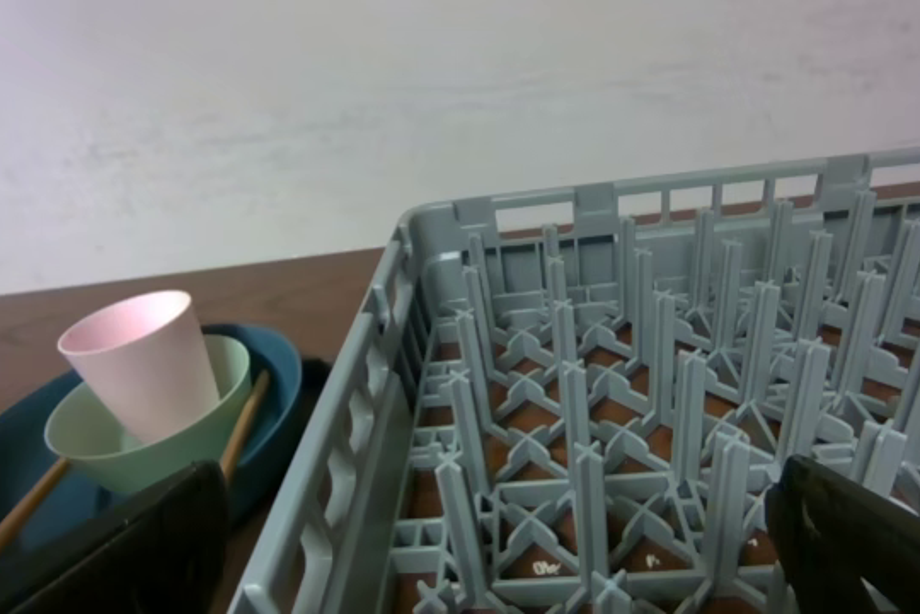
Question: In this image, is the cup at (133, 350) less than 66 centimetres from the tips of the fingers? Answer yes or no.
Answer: Yes.

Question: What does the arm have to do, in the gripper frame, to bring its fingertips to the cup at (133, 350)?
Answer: Left by 20.5 centimetres / down by 8.2 centimetres / forward by 20.0 centimetres.

